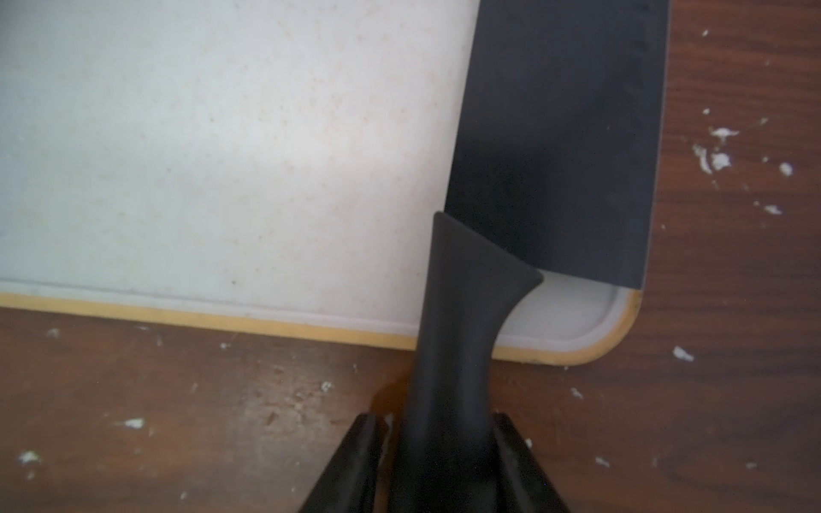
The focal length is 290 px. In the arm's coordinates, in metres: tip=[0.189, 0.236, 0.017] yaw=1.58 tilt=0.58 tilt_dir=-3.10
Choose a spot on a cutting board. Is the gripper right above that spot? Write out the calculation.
Cutting board: pixel (222, 155)
Spot straight below the gripper: (420, 421)
Error right in the image: about -0.072 m
Error up in the image: about 0.085 m
Image right, in the arm's axes = (cos(yaw), sin(yaw)) = (cos(1.58), sin(1.58)) = (-0.009, 1.000)
Image up, in the arm's axes = (-sin(yaw), cos(yaw)) = (-1.000, -0.009)
Move = error right * image right + error up * image up = -0.072 * (-0.009, 1.000) + 0.085 * (-1.000, -0.009) = (-0.084, -0.073) m
Goal = tip + move = (0.189, 0.236) + (-0.084, -0.073) = (0.105, 0.163) m
Distance to move = sqrt((-0.084)^2 + (-0.073)^2) = 0.111 m
Lined up (within 0.02 m)? 0.111 >= 0.02, so no
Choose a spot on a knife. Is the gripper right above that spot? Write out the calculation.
Knife: pixel (555, 133)
Spot straight below the gripper: (420, 421)
Error right in the image: about 0.046 m
Error up in the image: about 0.091 m
Image right, in the arm's axes = (cos(yaw), sin(yaw)) = (cos(1.58), sin(1.58)) = (-0.009, 1.000)
Image up, in the arm's axes = (-sin(yaw), cos(yaw)) = (-1.000, -0.009)
Move = error right * image right + error up * image up = 0.046 * (-0.009, 1.000) + 0.091 * (-1.000, -0.009) = (-0.091, 0.045) m
Goal = tip + move = (0.189, 0.236) + (-0.091, 0.045) = (0.098, 0.281) m
Distance to move = sqrt((-0.091)^2 + 0.045^2) = 0.102 m
Lined up (within 0.02 m)? 0.102 >= 0.02, so no
